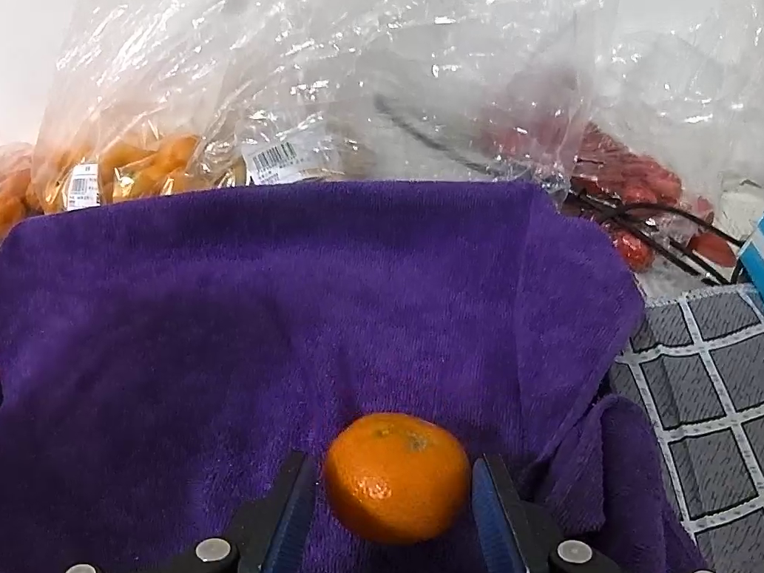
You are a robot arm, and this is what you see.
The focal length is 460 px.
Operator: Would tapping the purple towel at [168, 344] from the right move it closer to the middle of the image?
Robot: no
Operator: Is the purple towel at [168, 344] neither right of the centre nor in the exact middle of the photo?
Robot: yes
